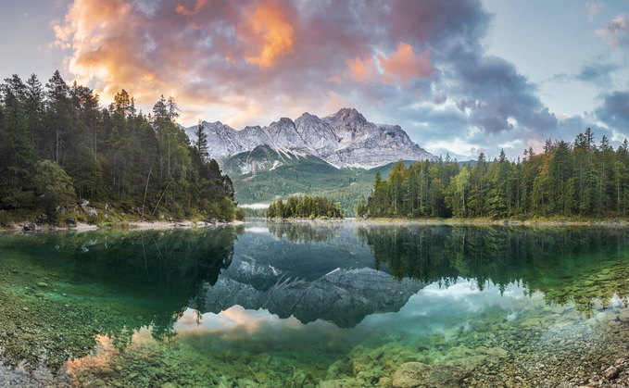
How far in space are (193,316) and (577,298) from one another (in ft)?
53.6

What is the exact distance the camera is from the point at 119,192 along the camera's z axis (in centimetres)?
6378

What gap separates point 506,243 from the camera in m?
34.7

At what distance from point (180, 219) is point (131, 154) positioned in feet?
66.6

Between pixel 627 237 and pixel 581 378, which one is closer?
pixel 581 378

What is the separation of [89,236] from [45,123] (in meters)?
34.5

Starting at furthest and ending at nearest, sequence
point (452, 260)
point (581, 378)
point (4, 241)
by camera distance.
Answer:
point (4, 241) > point (452, 260) > point (581, 378)

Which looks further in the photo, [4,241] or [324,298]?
[4,241]

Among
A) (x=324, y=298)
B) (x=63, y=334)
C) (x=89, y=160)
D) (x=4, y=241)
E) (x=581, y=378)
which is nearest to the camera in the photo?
(x=581, y=378)

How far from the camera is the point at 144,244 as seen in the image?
31.1m

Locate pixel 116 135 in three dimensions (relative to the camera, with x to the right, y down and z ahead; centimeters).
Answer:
(-5035, -1482, 6969)

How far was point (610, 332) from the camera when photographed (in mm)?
7984

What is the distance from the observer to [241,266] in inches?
885

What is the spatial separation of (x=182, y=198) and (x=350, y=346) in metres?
80.1

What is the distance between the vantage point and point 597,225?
6906 cm

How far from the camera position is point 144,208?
67188 millimetres

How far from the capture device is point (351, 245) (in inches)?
1425

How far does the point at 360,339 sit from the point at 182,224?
73.9m

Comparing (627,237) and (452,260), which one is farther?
(627,237)

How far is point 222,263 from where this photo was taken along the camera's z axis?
23.2 metres

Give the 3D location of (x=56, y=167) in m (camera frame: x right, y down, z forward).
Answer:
(-43.26, -4.51, 46.09)

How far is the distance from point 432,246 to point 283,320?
2606 centimetres

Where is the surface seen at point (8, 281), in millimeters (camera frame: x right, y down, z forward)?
(-14083, 4054, 12641)
